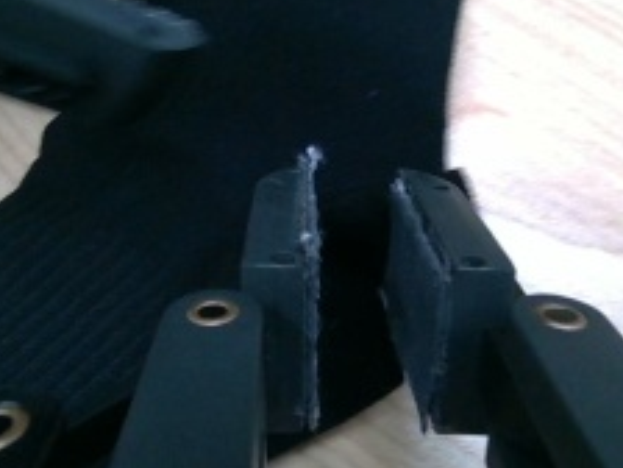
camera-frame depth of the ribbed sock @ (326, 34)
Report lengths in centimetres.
Around 14.3 cm.
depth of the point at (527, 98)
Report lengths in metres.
I'd estimate 0.136 m.
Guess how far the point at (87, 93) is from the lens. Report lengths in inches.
Approximately 4.0 in.
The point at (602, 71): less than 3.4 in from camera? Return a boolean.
false
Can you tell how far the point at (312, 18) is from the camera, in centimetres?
Roughly 14.5 cm from the viewpoint.
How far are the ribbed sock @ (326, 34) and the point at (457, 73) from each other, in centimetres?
approx 3.2 cm
